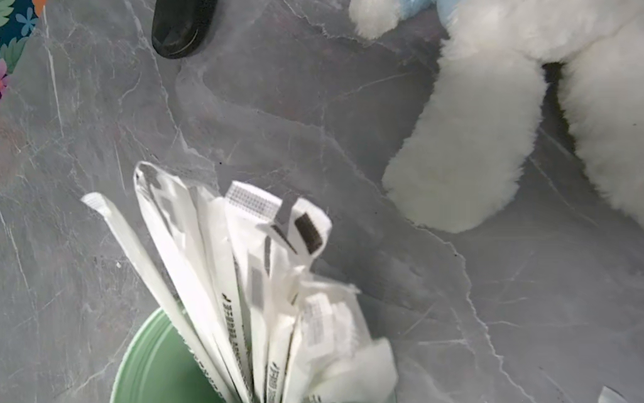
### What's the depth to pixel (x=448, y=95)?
~27.7 centimeters.

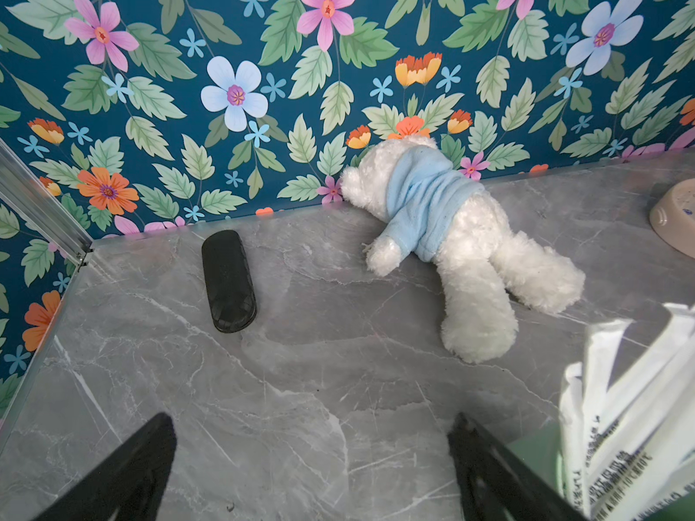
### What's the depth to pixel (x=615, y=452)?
~17.9 centimeters.

